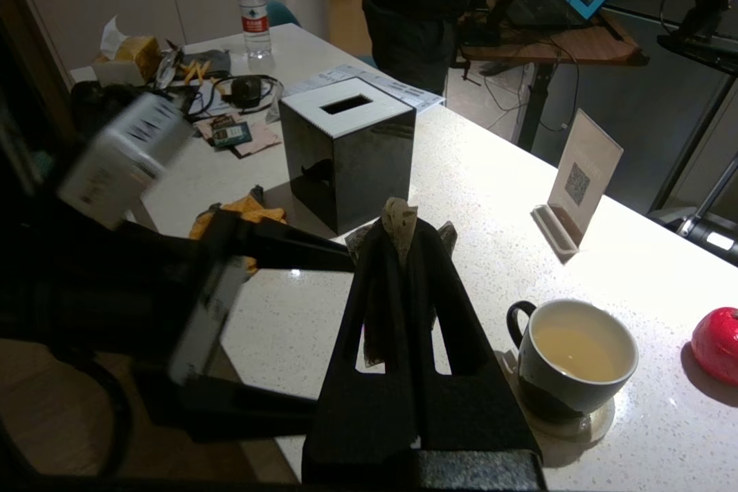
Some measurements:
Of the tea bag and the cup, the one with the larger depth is the cup.
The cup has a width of 104 millimeters.
